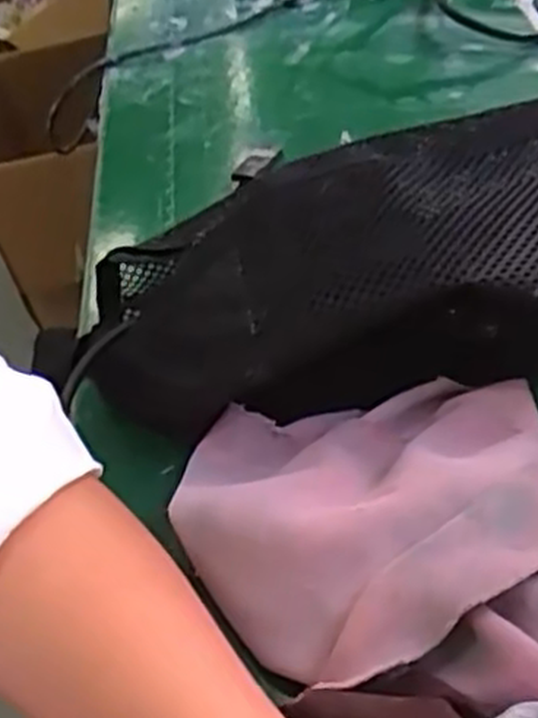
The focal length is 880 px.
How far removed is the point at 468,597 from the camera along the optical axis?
0.819ft

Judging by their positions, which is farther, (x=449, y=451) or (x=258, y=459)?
(x=258, y=459)

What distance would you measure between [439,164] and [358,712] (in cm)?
22.3

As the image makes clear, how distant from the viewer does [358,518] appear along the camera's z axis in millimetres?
291

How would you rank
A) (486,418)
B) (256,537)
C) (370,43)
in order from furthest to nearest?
(370,43) > (486,418) > (256,537)

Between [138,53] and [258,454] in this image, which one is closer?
[258,454]

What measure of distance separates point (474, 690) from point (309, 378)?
0.145 meters

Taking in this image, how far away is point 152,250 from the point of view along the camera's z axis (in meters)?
0.399

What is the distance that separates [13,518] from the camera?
0.274 metres

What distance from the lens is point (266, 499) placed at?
31.3cm

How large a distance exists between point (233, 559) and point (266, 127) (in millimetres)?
353

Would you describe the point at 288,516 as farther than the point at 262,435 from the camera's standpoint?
No

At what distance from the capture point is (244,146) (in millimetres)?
577

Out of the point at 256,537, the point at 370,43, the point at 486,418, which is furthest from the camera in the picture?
the point at 370,43

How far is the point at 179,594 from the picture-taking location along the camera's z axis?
0.273 m

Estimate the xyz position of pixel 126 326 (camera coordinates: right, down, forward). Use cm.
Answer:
(-6.0, -1.2, 39.1)

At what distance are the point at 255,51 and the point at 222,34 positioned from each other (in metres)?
0.028

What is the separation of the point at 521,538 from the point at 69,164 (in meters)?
1.241

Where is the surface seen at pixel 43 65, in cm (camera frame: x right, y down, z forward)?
(-38.6, -49.9, 166.8)

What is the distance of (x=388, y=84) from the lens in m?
0.605

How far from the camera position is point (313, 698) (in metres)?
0.262

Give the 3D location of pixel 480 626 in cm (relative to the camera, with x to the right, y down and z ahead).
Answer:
(6.3, 8.0, 25.3)

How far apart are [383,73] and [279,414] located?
13.44 inches
